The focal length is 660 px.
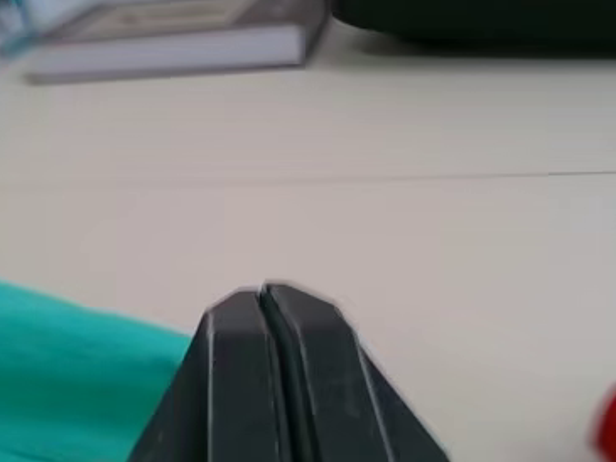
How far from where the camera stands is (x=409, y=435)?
0.216ft

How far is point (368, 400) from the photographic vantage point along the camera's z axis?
0.067 meters

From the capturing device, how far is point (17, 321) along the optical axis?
0.552ft

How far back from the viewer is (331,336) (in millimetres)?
74

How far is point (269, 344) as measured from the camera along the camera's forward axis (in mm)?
74

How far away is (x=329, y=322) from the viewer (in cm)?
7.7
